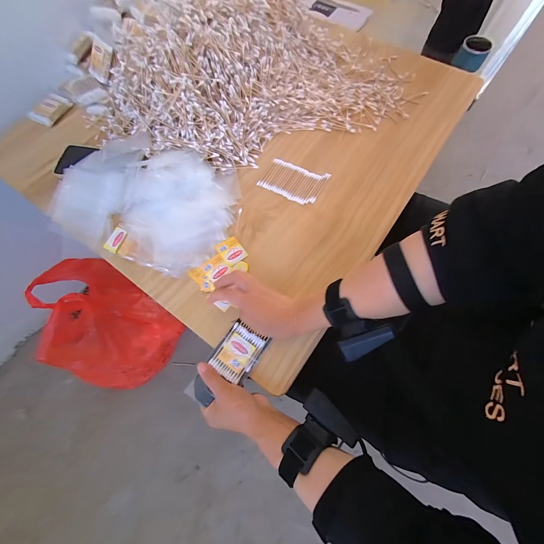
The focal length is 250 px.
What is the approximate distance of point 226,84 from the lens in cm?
47.8

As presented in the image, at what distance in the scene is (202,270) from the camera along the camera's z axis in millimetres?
422

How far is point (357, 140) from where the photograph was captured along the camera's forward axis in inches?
20.27

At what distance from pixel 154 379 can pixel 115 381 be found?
0.371 feet

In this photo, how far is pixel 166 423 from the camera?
79.4cm

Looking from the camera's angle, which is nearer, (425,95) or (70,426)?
(425,95)

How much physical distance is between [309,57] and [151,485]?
3.938 ft

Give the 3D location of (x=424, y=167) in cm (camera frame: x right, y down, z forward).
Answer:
(29.0, -19.9, 48.4)

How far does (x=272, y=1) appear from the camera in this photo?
53.1cm

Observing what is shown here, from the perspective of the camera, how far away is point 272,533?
28.65 inches

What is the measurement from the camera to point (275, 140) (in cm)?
52.1

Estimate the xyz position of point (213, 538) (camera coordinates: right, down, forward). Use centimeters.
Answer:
(-16.7, 76.1, 72.4)

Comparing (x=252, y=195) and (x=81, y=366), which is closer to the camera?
(x=252, y=195)

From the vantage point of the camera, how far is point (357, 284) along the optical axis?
11.56 inches

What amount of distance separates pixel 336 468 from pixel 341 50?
0.80 metres

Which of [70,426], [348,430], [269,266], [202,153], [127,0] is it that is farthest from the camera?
[70,426]

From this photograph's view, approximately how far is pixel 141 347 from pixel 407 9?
1.32 meters

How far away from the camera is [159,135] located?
46.5 centimetres

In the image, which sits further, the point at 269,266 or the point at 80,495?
the point at 80,495

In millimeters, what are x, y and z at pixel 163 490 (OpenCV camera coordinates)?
(-320, 647, 749)

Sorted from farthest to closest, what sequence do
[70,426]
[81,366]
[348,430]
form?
[70,426] > [81,366] > [348,430]

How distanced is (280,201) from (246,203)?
0.06 m

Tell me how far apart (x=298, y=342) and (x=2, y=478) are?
110.6 cm
